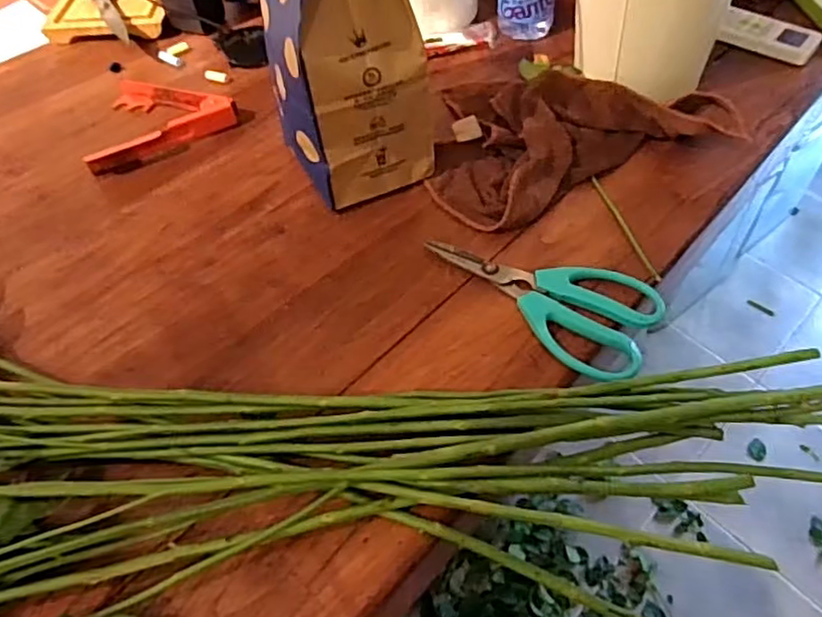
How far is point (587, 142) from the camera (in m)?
0.587
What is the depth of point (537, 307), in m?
0.469
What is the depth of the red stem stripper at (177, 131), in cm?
64.7
